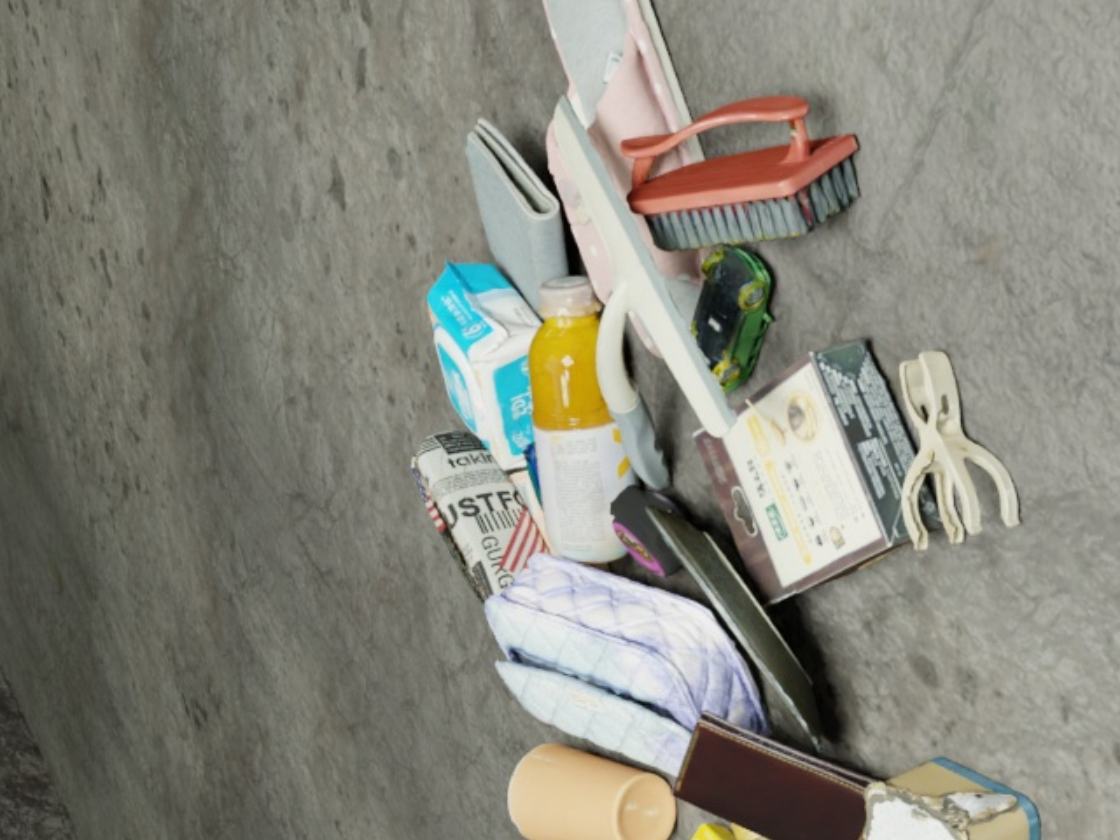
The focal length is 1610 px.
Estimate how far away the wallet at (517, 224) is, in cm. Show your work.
Opposite edges: (489, 122), (539, 308)
True span ≈ 13.0 cm
Span in pixels = √((539 - 489)² + (308 - 122)²) = 193 px
Distance = focal length × true span / span in pixels = 1610 × 13.0 / 193 = 108.4 cm
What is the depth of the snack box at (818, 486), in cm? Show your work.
Opposite edges: (778, 381), (860, 566)
True span ≈ 11.4 cm
Span in pixels = √((860 - 778)² + (566 - 381)²) = 202 px
Distance = focal length × true span / span in pixels = 1610 × 11.4 / 202 = 90.9 cm
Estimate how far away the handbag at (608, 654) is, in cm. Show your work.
Opposite edges: (484, 600), (765, 730)
True span ≈ 20.6 cm
Span in pixels = √((765 - 484)² + (730 - 600)²) = 310 px
Distance = focal length × true span / span in pixels = 1610 × 20.6 / 310 = 107.0 cm
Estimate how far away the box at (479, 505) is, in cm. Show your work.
Opposite edges: (427, 438), (512, 580)
True span ≈ 12.1 cm
Span in pixels = √((512 - 427)² + (580 - 438)²) = 165 px
Distance = focal length × true span / span in pixels = 1610 × 12.1 / 165 = 118.1 cm
